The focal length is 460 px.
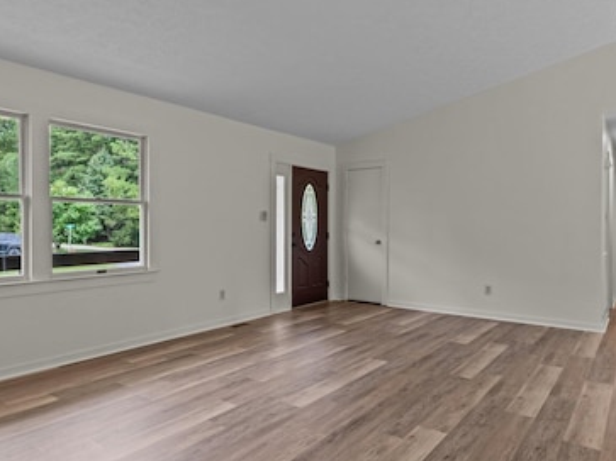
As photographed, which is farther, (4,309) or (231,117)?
(231,117)

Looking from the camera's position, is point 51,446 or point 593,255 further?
point 593,255

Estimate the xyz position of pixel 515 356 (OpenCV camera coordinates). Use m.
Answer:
(1.87, 1.14, 4.08)

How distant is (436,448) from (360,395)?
2.67 feet

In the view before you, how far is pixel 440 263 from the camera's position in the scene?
6.14 metres

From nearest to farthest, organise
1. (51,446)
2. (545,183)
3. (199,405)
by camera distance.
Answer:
(51,446) → (199,405) → (545,183)

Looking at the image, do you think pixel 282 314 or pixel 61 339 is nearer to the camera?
pixel 61 339

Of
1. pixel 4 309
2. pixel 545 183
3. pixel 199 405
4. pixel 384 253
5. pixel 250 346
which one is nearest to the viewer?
pixel 199 405

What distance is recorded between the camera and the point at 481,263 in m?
5.81

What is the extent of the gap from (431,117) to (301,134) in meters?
1.79

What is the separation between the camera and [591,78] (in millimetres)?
5090

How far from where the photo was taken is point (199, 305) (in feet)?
16.9

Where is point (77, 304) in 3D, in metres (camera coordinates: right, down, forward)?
(-2.00, 0.64, 4.07)

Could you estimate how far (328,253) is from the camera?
7154 mm

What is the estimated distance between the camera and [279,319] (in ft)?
19.0

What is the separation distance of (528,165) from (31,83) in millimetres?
5158

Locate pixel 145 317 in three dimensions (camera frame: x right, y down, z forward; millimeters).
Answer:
(-1598, 865, 4595)

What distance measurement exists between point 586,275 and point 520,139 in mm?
1763

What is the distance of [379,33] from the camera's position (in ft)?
13.3

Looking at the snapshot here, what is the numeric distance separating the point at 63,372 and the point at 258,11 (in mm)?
3185

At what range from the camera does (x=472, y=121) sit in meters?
5.90

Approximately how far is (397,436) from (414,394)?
686 millimetres

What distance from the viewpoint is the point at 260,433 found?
8.58 feet
